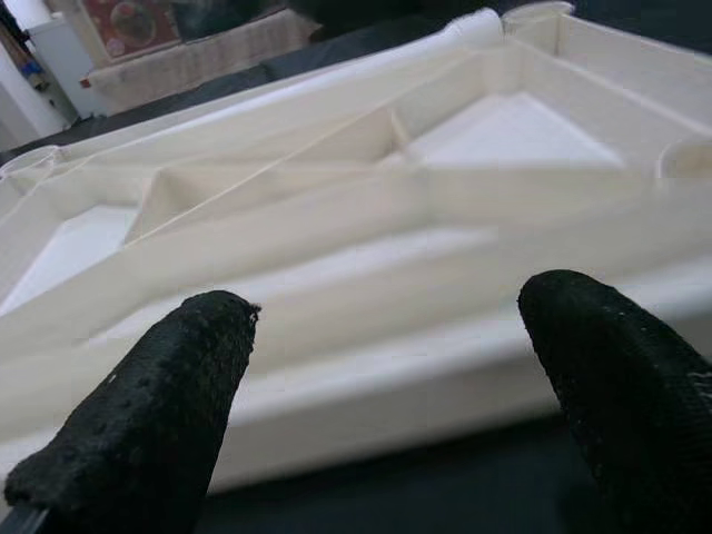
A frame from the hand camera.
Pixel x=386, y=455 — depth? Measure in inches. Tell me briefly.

From the lens, pixel x=386, y=455 is about 5.6 inches away.

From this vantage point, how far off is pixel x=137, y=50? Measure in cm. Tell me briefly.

The z-distance from the camera to pixel x=137, y=50 is 95.6 centimetres.

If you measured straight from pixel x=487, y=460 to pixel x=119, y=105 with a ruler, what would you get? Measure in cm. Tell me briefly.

Straight-line distance, pixel x=487, y=460 to pixel x=119, y=105: 108.7 centimetres.

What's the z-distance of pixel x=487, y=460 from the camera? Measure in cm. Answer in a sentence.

The estimated depth of pixel x=487, y=460 from the camera is 13.5 centimetres.

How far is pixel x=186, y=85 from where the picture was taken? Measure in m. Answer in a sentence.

Seen from the camera, pixel x=186, y=85 lies at a depth of 0.983 metres.

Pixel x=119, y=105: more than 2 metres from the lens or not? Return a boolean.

False

